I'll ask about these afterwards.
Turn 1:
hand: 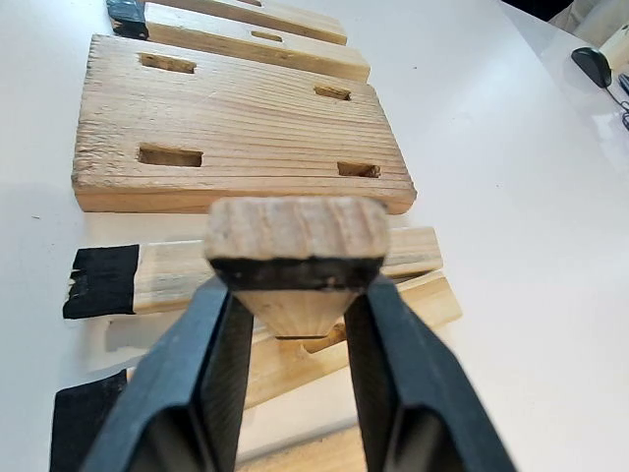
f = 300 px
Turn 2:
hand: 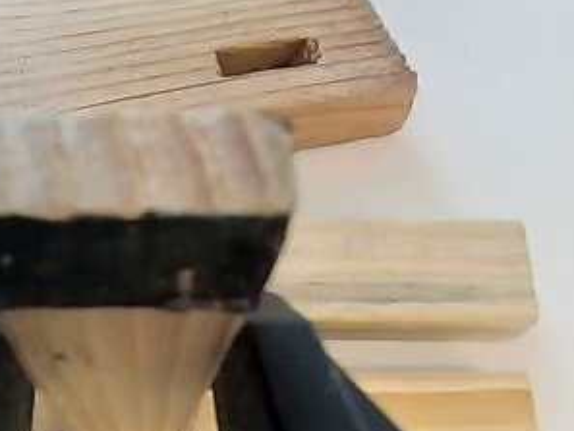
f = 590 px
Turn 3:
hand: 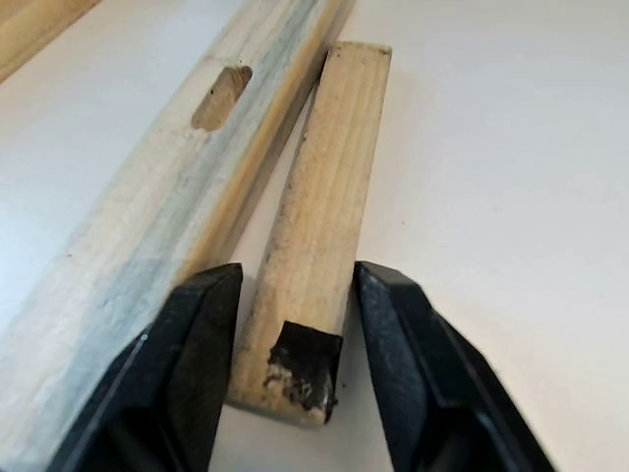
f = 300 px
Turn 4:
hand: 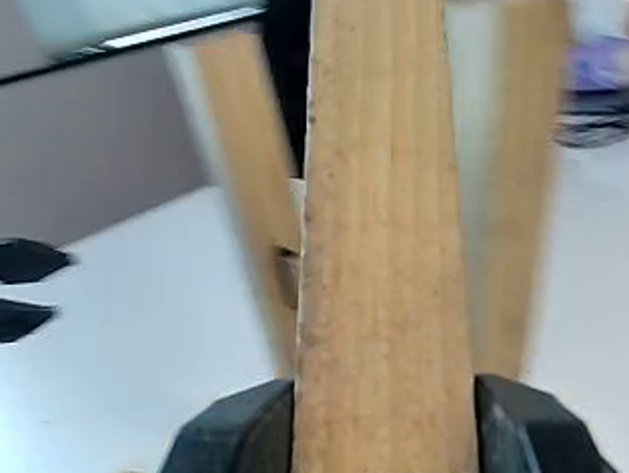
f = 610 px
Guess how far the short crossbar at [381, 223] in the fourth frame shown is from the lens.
4.1 in
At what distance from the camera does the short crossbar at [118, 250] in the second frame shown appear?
2.2 in
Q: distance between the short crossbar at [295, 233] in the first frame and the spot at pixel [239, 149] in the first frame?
5.1 in
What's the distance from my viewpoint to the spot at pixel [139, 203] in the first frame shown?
6.0 in
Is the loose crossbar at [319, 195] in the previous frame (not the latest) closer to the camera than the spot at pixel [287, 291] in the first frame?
no
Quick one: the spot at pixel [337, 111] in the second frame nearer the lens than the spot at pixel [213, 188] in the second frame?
no
